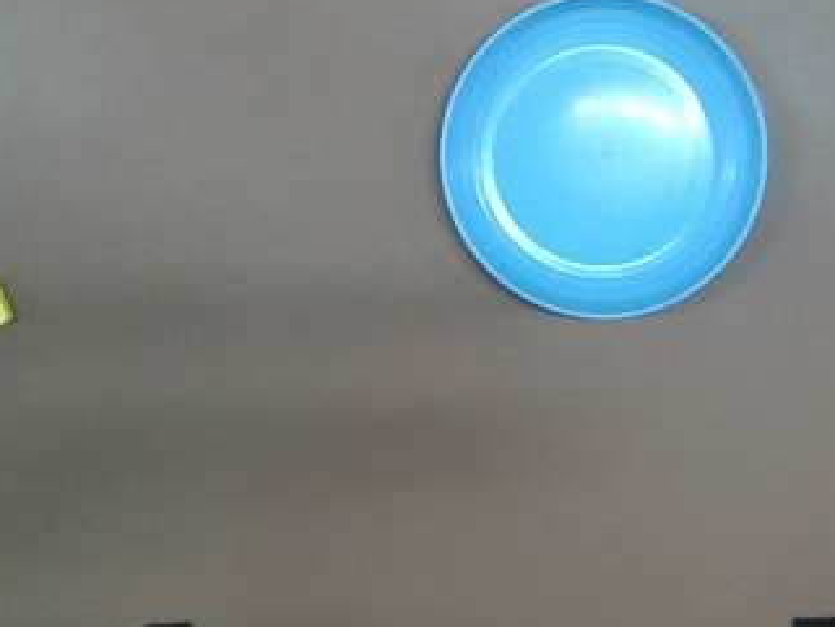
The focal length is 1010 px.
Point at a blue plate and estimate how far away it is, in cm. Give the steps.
Location: (602, 152)
Edges: (440, 156), (766, 156)
Size in pixels = 766 - 440 = 326 px
True size ≈ 19.8 cm
Distance from the camera = focal length × true size / size in pixels = 1010 × 19.8 / 326 = 61.3 cm
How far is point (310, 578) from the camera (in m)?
0.667
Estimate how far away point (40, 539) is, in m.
0.668
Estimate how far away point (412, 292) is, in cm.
64.5
